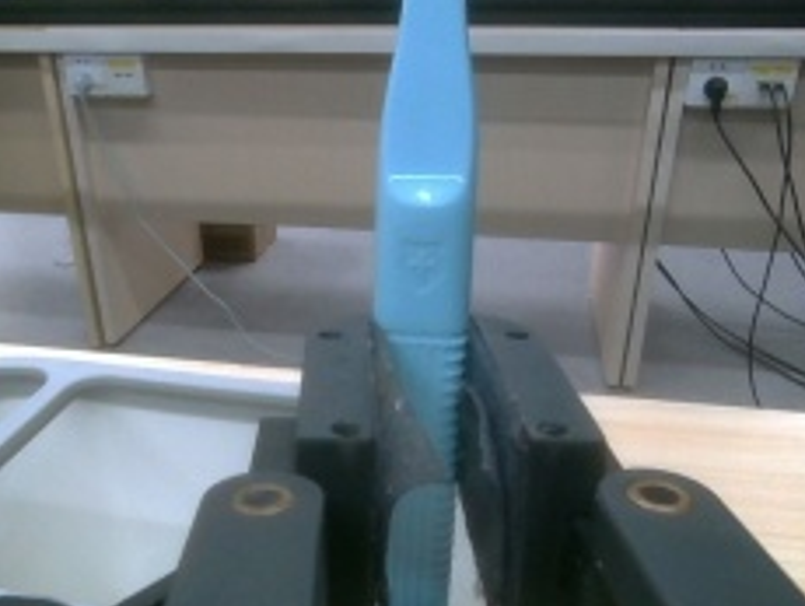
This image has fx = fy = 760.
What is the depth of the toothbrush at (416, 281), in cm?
9.2
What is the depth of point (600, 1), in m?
0.907
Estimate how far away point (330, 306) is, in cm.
204.7
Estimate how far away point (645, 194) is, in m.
1.471
